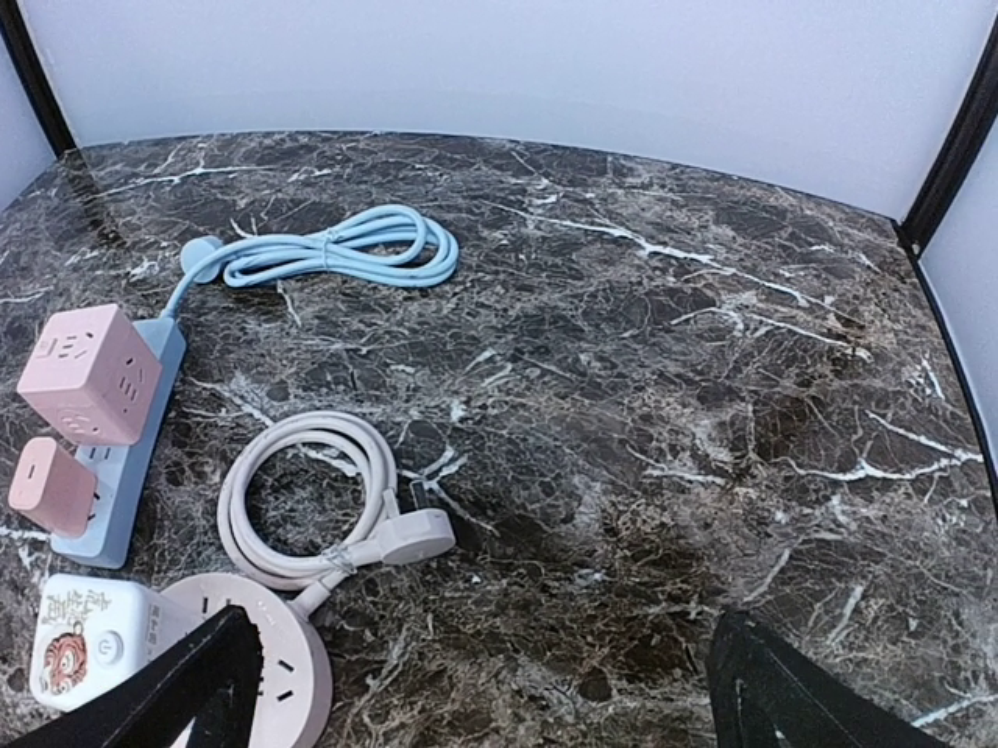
Suppose the pink cube at column 91, row 371 were placed in the white cube at column 86, row 639's spot. Would it appear larger in the camera image than it does now?
(A) no
(B) yes
B

In a right-to-left scan of the image, is the blue power strip met before or after the midpoint?
(A) before
(B) after
B

Stitching this image onto the left end of a panorama, would the blue power strip sit nearer the stitch line than the far edge?
(A) yes
(B) no
B

If a robot cleared objects in order of distance from the camera, nearest first, would the blue power strip be cleared before the white cube at column 86, row 639?
(A) no
(B) yes
A

Should a person facing the camera turn right to look at the white cube at column 86, row 639?
(A) yes
(B) no
A

If a conveyor moved the pink cube at column 91, row 371 sideways until it reached the gripper, would it carry the pink cube at column 91, row 371 right or left in the camera image?
(A) left
(B) right
B

